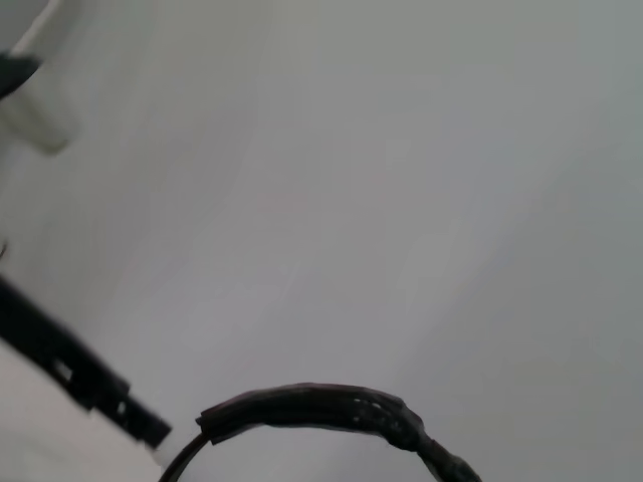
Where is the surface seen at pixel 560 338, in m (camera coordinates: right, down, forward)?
(0.162, 0.067, 0.428)

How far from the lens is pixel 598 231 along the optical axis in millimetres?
442

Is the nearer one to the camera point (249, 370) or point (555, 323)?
point (555, 323)

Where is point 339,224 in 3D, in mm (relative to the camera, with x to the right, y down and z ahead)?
(10, -17, 571)

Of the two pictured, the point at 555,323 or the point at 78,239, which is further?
the point at 78,239

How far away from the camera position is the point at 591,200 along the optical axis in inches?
17.87

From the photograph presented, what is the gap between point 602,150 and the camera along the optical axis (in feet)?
1.522

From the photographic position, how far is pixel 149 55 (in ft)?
2.821

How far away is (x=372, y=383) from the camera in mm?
493

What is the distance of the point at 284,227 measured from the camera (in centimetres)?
60.6

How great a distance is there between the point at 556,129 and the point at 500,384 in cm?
20.8

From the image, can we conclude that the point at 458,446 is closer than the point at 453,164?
Yes

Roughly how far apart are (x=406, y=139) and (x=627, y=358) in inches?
10.61

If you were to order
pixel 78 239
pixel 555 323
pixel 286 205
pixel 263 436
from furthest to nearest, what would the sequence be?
pixel 78 239
pixel 286 205
pixel 263 436
pixel 555 323

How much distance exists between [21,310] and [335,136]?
0.368 metres

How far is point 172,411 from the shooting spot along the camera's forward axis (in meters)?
0.591

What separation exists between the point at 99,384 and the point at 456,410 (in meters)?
0.250

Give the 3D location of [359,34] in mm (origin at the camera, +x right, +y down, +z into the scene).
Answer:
(33, -222, 653)

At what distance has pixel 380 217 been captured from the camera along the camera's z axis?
55.0cm

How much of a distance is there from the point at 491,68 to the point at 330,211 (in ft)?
0.638

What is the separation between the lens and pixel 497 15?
56.6cm

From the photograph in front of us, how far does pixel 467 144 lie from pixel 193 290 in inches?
12.49

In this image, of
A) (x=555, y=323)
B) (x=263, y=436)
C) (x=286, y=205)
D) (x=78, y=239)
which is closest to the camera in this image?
(x=555, y=323)
